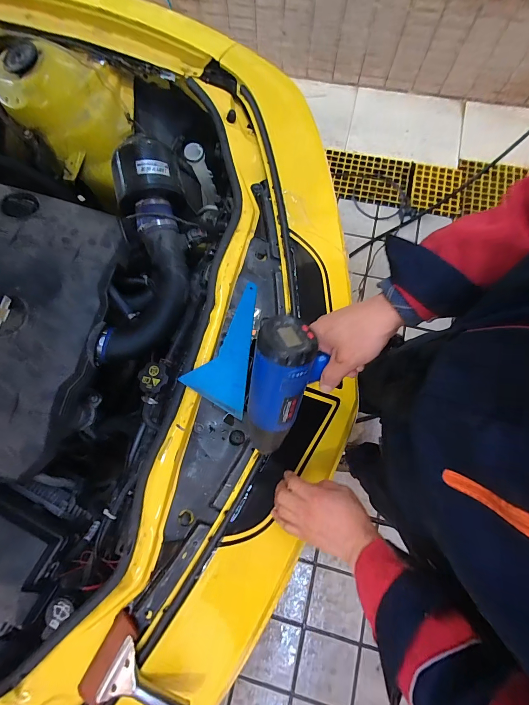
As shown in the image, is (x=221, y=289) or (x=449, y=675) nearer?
(x=449, y=675)

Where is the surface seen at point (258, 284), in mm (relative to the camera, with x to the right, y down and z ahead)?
(-15, -146, 669)

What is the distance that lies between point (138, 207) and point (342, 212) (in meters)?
1.203

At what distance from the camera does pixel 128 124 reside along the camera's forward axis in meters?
0.847

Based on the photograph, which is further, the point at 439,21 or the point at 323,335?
the point at 439,21

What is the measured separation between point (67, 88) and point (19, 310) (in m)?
0.629

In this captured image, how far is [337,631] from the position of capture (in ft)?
4.112

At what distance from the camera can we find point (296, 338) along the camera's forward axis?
1.173 ft

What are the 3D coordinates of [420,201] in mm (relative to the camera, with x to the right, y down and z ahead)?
(800, -783, 1625)

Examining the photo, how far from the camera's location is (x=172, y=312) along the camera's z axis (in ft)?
2.325

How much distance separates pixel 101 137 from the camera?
84.2 cm

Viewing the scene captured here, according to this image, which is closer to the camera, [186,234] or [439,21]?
[186,234]

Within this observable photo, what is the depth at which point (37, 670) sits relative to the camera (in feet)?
1.641

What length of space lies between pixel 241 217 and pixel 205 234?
3.88 inches

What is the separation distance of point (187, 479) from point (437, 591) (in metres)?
0.402

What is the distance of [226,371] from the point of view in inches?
23.74

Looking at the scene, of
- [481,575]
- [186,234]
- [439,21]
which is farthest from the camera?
[439,21]

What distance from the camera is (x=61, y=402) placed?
0.601 m

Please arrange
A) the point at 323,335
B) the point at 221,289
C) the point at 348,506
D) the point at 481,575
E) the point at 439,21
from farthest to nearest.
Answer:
the point at 439,21 → the point at 221,289 → the point at 348,506 → the point at 323,335 → the point at 481,575

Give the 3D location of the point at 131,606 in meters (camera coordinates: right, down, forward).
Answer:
(-0.226, 0.427, 0.539)

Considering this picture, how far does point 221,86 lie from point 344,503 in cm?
98.1

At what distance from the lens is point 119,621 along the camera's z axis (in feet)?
1.730

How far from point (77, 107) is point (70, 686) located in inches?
48.22
